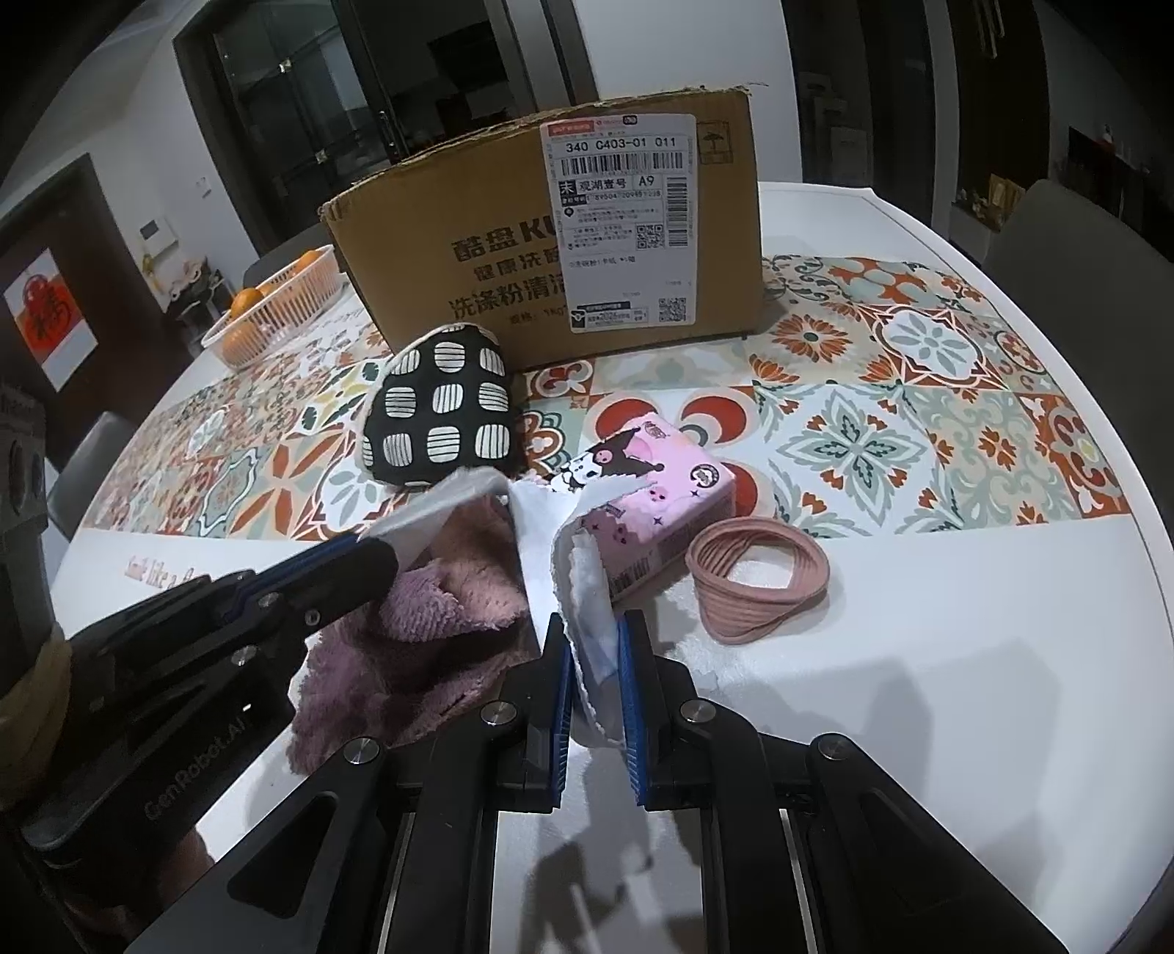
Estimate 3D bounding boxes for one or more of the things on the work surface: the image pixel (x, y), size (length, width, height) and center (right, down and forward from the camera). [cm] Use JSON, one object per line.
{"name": "pink hair tie", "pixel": [731, 613], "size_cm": [4.7, 4.1, 1.9], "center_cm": [6.0, 3.4, 14.9]}

